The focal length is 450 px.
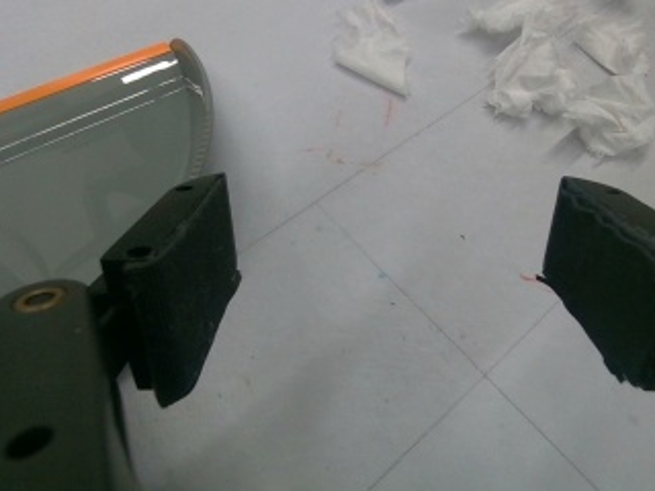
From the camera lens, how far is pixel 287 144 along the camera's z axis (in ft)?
0.66

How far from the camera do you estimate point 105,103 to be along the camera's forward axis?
0.710 feet

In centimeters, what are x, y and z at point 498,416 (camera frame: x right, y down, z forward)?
(5.4, 5.4, 13.7)

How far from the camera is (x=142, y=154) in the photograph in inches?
7.90

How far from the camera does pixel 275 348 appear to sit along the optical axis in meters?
0.15

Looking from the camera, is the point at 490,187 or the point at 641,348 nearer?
the point at 641,348

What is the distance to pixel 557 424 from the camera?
0.438ft

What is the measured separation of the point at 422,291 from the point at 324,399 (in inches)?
2.02

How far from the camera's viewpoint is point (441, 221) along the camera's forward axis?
174 mm

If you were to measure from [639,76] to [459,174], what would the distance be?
0.10 m

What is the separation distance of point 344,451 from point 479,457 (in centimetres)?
4.1

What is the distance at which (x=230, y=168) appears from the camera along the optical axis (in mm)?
195

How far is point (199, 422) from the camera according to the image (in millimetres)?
143

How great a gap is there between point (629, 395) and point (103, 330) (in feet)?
0.50

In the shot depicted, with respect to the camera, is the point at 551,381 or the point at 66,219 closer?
the point at 551,381

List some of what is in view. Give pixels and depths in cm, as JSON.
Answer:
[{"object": "orange lip", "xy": [44, 91], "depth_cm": 22.1}, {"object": "pan", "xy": [54, 185], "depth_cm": 19.5}]

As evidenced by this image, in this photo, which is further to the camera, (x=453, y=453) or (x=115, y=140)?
(x=115, y=140)

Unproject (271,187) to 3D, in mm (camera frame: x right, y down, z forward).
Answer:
(-23, -24, 188)
